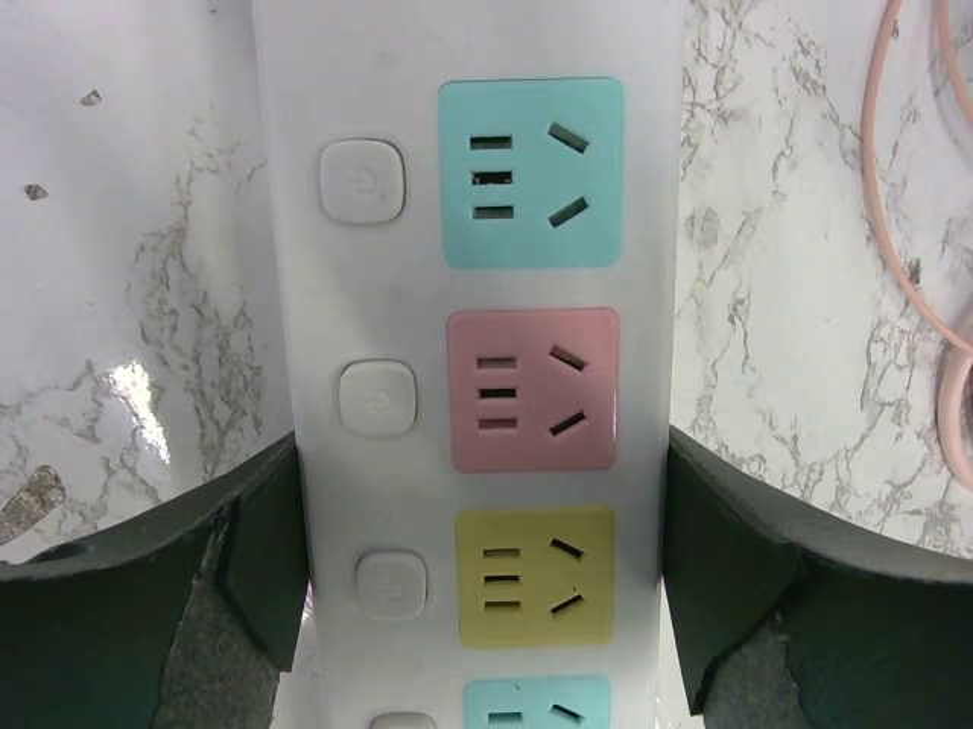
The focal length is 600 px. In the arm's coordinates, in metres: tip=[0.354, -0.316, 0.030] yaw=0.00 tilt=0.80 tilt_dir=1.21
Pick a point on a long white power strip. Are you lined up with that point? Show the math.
Long white power strip: pixel (475, 155)
Spot straight below the gripper: (488, 441)
Gap right in the picture ≈ -0.013 m
Gap up in the picture ≈ 0.063 m
Picture right, in the arm's axes = (cos(yaw), sin(yaw)) = (cos(0.00), sin(0.00)) = (1.000, 0.000)
Picture up, in the arm's axes = (-sin(yaw), cos(yaw)) = (0.000, 1.000)
Move = gap right * picture right + gap up * picture up = -0.013 * (1.000, 0.000) + 0.063 * (0.000, 1.000) = (-0.013, 0.063) m
Target = tip + move = (0.354, -0.316) + (-0.013, 0.063) = (0.341, -0.253) m
Distance to move = sqrt((-0.013)^2 + 0.063^2) = 0.064 m
Lined up (within 0.02 m)? 0.064 >= 0.02, so no
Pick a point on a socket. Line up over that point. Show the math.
Socket: pixel (535, 565)
Spot straight below the gripper: (488, 441)
Gap right in the picture ≈ 0.000 m
Gap up in the picture ≈ -0.019 m
Picture right, in the arm's axes = (cos(yaw), sin(yaw)) = (cos(0.00), sin(0.00)) = (1.000, 0.000)
Picture up, in the arm's axes = (-sin(yaw), cos(yaw)) = (0.000, 1.000)
Move = gap right * picture right + gap up * picture up = 0.000 * (1.000, 0.000) + (-0.019) * (0.000, 1.000) = (0.000, -0.019) m
Target = tip + move = (0.354, -0.316) + (0.000, -0.019) = (0.354, -0.335) m
Distance to move = sqrt(0.000^2 + (-0.019)^2) = 0.019 m
Lined up before moving (within 0.02 m)? 0.019 < 0.02, so yes
